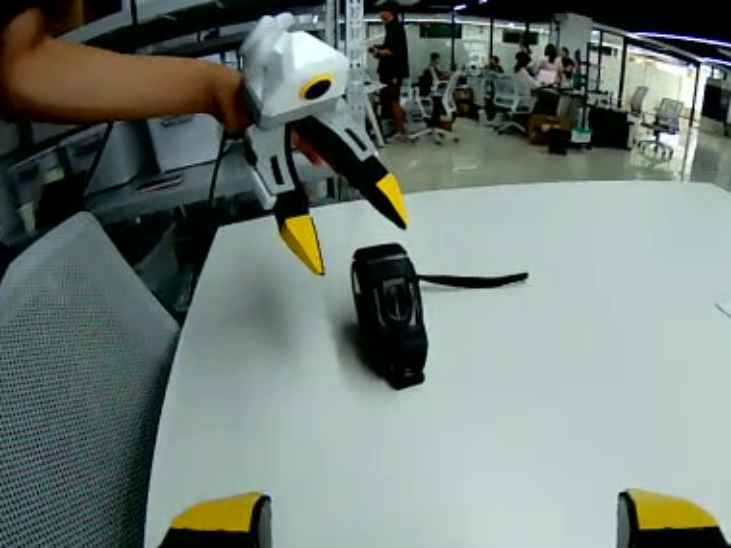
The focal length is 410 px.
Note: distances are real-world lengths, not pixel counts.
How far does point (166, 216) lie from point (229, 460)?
5.385 ft

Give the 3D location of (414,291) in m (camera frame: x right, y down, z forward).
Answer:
(0.035, 0.012, 0.290)

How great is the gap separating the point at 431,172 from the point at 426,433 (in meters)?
3.341

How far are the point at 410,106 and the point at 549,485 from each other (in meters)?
4.938

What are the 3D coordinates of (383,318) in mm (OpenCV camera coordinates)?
(13, 31, 289)

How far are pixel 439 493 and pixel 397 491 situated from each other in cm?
2.6

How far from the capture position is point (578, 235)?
1.662ft

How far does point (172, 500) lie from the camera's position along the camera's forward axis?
22.0 centimetres

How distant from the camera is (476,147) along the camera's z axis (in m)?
4.234

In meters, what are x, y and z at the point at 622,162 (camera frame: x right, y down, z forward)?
(2.741, -1.304, 3.701)

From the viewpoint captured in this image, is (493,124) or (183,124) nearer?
(183,124)

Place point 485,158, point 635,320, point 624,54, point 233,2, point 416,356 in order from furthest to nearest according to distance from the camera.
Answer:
point 624,54 > point 485,158 > point 233,2 > point 635,320 > point 416,356

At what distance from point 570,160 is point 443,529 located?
4293 mm

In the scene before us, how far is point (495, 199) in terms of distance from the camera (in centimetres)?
64.6

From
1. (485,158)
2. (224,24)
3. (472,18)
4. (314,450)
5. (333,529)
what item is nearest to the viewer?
(333,529)

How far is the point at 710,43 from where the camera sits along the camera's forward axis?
12.117ft

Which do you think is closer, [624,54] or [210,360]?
[210,360]

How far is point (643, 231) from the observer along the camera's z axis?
0.509 meters

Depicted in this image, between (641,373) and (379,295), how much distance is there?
8.81 inches

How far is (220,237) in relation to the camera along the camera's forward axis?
1.987 ft

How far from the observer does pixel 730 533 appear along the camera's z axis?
132mm

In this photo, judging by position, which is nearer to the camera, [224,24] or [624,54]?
[224,24]

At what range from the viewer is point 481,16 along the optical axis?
5328 mm
